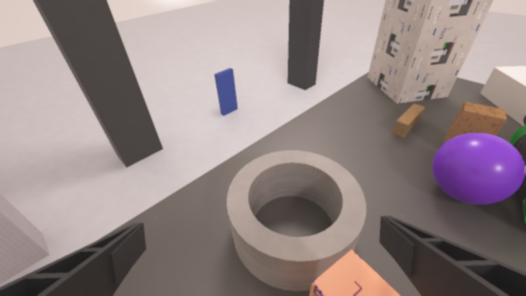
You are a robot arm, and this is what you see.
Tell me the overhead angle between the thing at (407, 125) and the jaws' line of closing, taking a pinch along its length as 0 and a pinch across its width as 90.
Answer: 44°.
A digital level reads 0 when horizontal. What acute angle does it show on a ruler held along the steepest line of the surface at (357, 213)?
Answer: 0°.
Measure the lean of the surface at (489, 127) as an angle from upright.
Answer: 0°.
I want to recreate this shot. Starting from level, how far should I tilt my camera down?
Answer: 40°.
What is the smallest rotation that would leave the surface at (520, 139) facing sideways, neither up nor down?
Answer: 12°.
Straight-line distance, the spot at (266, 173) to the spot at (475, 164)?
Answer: 17.8 cm.
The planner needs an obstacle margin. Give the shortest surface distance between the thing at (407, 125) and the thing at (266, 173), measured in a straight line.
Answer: 14.5 cm.
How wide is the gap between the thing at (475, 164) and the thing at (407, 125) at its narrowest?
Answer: 6.0 cm.
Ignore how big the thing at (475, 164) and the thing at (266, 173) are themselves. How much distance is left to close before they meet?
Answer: 9.0 cm.
